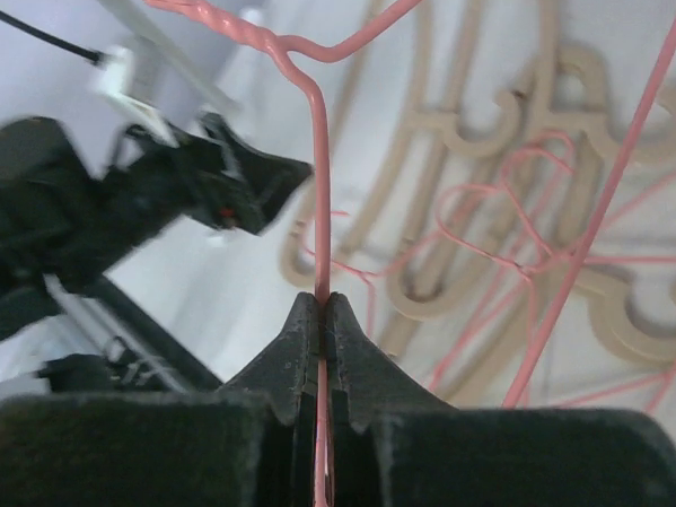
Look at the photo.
Camera distance of point (407, 87)? Roughly is fine.

0.57 m

Camera distance of point (536, 101)? Roughly is fine.

0.47 m

Camera distance of point (546, 223)? Roughly is fine.

0.45 m

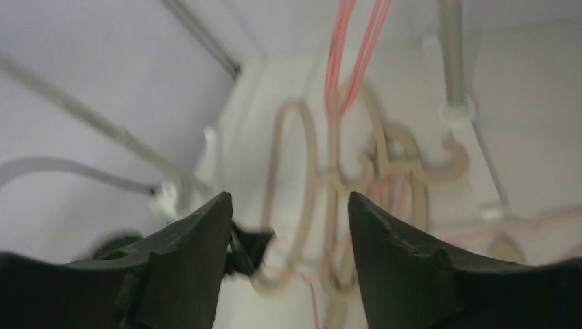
Camera distance of point (357, 147)? Roughly is fine.

0.56 m

Camera distance of point (377, 309)? Roughly is fine.

0.10 m

Camera distance of point (192, 136)? Roughly is fine.

0.84 m

